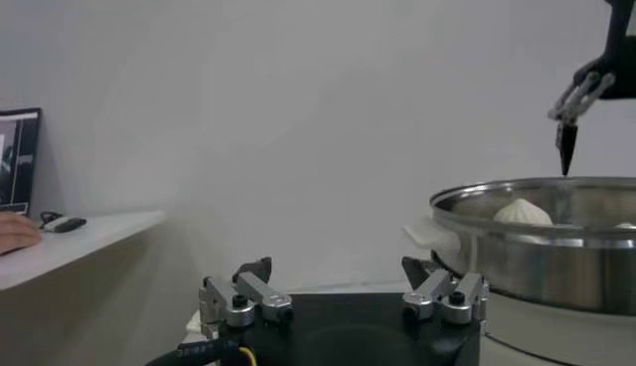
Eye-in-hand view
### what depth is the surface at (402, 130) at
655 mm

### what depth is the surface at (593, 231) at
258 mm

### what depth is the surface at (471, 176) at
662 mm

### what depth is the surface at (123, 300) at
724 mm

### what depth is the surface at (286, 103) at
657 mm

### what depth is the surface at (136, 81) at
663 mm

